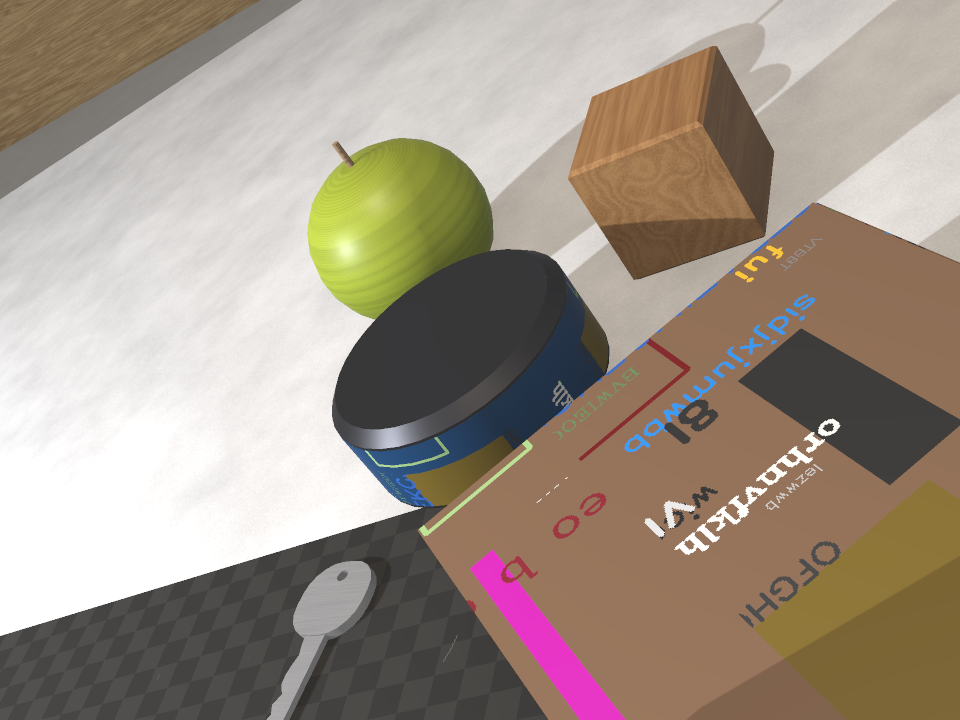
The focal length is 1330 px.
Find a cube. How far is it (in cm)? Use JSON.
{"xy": [674, 165], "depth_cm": 40.2}
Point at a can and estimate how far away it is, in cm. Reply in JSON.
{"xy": [466, 372], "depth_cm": 38.1}
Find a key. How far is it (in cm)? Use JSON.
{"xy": [323, 623], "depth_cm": 38.8}
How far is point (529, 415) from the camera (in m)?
0.38
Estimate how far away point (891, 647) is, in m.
0.24
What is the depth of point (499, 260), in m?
0.42
